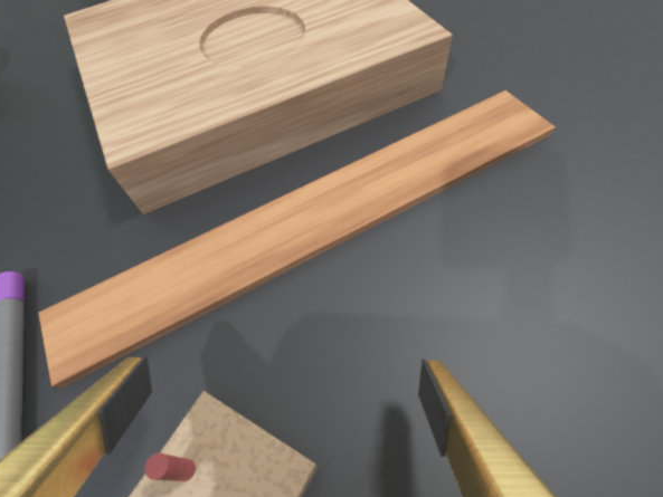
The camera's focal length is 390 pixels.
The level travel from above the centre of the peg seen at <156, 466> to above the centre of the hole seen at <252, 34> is 0.191 m.
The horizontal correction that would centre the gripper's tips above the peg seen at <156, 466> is 0.039 m.
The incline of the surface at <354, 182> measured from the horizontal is 0 degrees.
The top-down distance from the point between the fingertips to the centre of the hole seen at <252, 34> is 0.170 m.
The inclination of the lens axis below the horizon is 57 degrees.
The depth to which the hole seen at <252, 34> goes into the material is 0.004 m.
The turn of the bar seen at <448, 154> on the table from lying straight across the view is 30 degrees.
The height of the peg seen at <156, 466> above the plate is 0.019 m.
